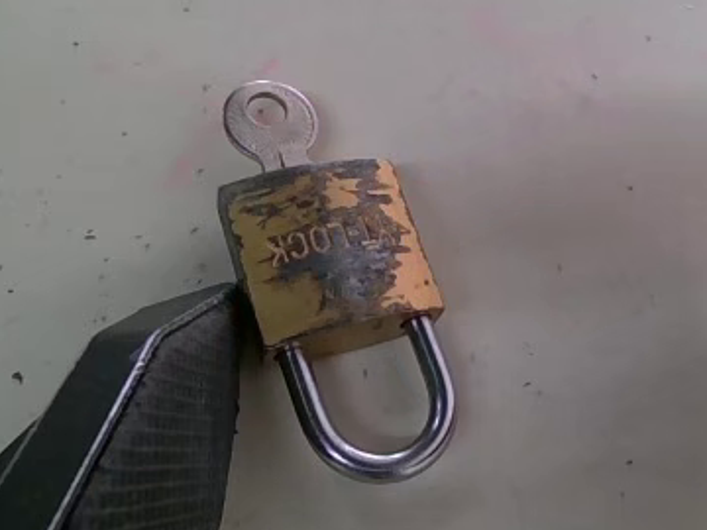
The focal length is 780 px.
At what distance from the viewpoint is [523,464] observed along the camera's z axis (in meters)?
0.099

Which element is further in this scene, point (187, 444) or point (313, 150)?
point (313, 150)

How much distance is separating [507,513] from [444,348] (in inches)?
0.91

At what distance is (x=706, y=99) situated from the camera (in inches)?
4.90

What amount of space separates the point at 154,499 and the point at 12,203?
0.058m

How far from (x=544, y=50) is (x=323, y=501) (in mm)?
81

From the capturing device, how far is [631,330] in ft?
0.350

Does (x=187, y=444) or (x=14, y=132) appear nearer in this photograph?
(x=187, y=444)

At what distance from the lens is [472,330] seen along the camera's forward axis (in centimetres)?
10.6

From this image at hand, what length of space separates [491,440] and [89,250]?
0.197 ft

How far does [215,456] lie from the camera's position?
0.276 feet

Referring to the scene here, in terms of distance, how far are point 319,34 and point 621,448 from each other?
0.078 metres

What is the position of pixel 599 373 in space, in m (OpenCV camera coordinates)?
(0.034, 0.015, 0.104)

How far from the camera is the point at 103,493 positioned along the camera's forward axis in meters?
0.064

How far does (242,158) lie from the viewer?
0.116 metres

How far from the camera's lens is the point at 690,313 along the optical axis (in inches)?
4.24

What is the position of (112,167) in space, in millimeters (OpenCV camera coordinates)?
(-34, -14, 115)

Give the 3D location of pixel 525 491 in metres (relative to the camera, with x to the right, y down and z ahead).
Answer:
(0.022, 0.029, 0.097)

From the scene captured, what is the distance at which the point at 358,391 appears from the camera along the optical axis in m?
0.102

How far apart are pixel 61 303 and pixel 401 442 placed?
0.158 ft
